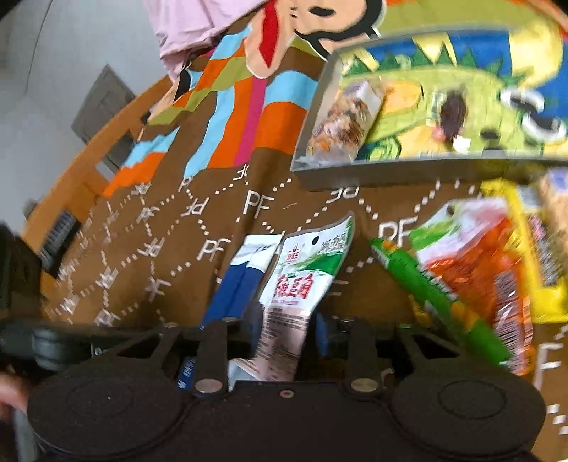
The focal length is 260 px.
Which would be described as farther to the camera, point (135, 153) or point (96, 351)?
point (135, 153)

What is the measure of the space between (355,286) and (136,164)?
451mm

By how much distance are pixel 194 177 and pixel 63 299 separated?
26.5cm

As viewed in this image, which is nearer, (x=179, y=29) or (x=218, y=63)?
(x=218, y=63)

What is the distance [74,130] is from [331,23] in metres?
2.178

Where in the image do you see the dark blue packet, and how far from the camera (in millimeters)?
(234, 288), 211 millimeters

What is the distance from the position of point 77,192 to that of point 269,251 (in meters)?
0.521

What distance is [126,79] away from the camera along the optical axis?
1027mm

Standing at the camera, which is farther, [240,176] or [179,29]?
[179,29]

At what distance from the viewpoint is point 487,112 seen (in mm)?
176

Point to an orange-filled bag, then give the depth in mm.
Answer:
[476, 267], 116 mm

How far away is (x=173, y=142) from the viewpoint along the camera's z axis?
41.1cm

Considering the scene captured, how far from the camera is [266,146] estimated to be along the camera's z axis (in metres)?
0.283

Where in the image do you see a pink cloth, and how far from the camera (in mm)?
[185,28], 527 mm

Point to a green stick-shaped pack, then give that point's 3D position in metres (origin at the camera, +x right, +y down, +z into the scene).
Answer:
(436,298), at (0.077, 0.027, 0.120)

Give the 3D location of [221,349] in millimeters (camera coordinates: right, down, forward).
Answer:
(-20, 31, 73)

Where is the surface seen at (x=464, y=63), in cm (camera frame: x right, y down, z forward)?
(22.1, -22.7, 21.5)

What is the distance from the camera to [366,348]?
0.074 m

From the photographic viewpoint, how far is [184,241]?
0.907 feet

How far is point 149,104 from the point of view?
1.968 ft

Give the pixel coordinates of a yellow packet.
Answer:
(543, 256)

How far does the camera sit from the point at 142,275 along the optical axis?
268mm
